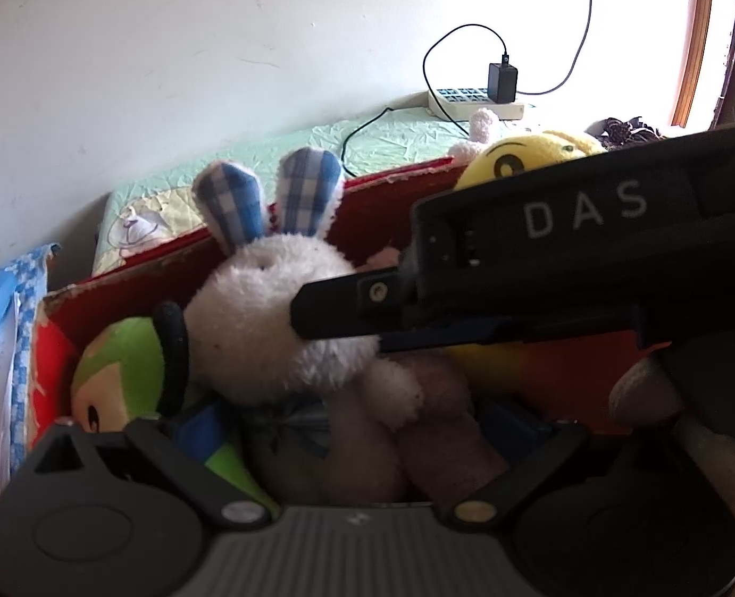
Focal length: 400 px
Question: What is the direct line distance between the surface at <472, 335> and the surface at <85, 207>?
Answer: 0.607 m

Question: need distance the surface at <299, 203> to the surface at <394, 204>
Answer: 0.062 m

Question: distance from camera to the surface at <380, 191>?
Answer: 0.201 m

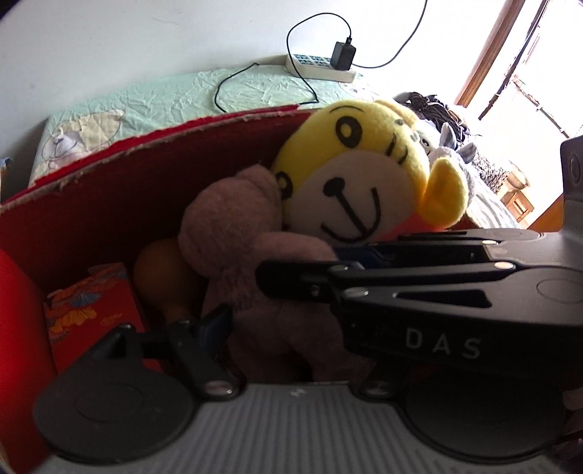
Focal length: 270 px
Question: What is the direct line distance between the surface at <388, 45> and the surface at <173, 229>?
Answer: 0.860 m

Question: need distance the surface at <405, 187> to the surface at <443, 138>
Answer: 0.222 m

Question: distance from camera to the surface at <94, 95>?
Answer: 0.353 m

